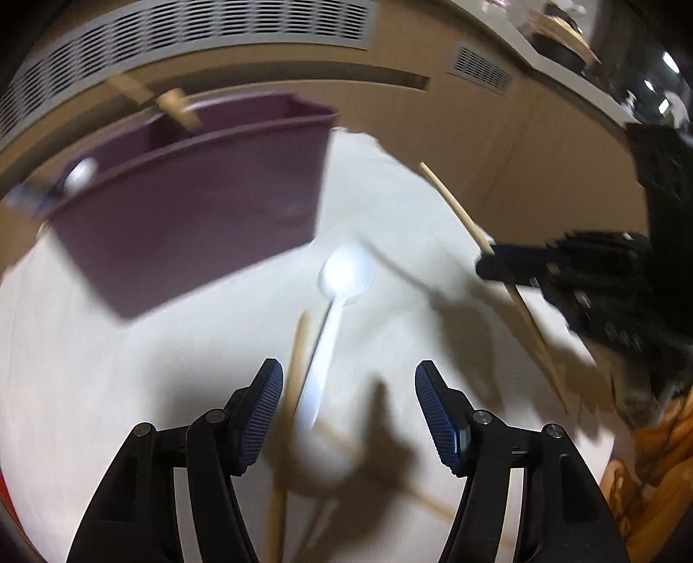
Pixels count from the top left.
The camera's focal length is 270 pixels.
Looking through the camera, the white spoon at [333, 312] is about 18 cm away.
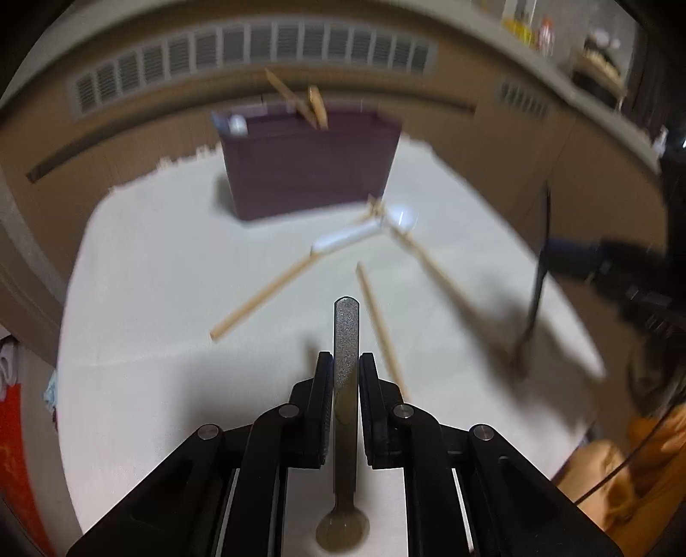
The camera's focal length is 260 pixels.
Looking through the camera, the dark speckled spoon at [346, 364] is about 12 cm away.
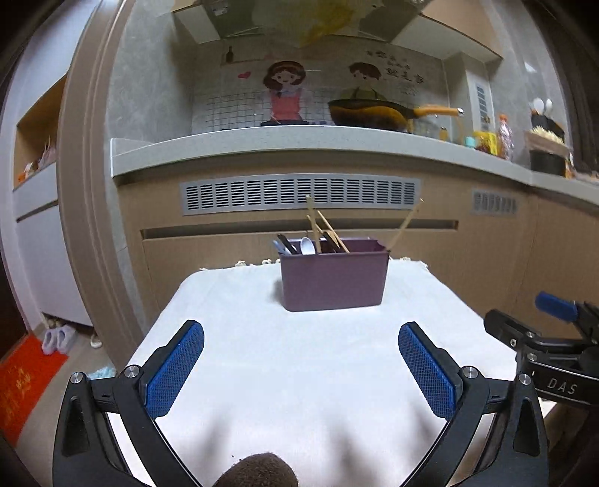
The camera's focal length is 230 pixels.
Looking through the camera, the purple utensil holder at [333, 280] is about 37 cm away.
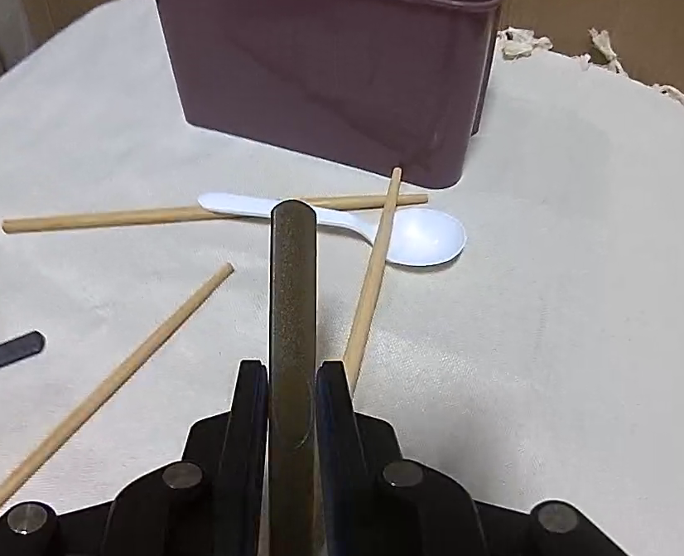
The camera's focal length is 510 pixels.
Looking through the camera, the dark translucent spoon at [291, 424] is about 11 cm away.
